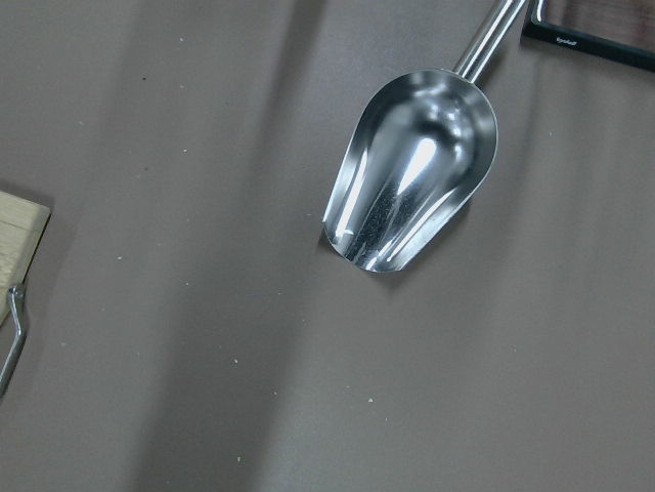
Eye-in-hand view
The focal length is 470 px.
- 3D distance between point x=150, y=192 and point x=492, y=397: 299 mm
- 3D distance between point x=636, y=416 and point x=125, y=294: 387 mm
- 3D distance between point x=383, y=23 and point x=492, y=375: 287 mm
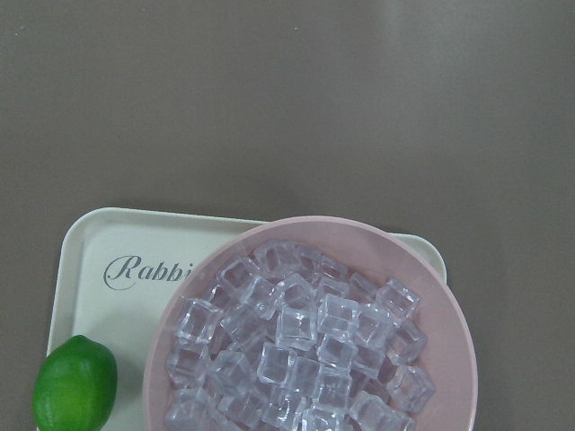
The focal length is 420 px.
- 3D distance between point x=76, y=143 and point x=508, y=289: 391 mm
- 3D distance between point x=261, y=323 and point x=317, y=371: 49 mm
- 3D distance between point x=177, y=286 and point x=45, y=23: 242 mm
